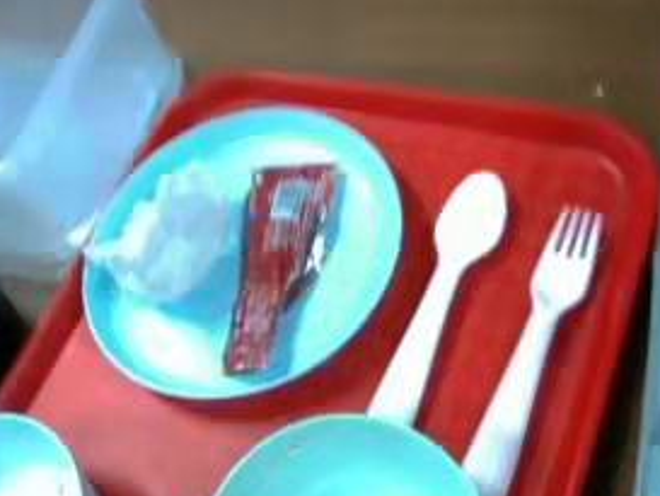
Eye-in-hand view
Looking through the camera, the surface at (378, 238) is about 42.5cm away.
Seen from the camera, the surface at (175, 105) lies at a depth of 51.2cm.
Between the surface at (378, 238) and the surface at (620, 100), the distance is 15.6cm.
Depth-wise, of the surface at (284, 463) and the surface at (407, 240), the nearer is the surface at (284, 463).
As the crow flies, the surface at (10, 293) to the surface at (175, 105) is 16.0cm.
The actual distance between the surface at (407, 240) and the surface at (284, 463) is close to 14.4cm.
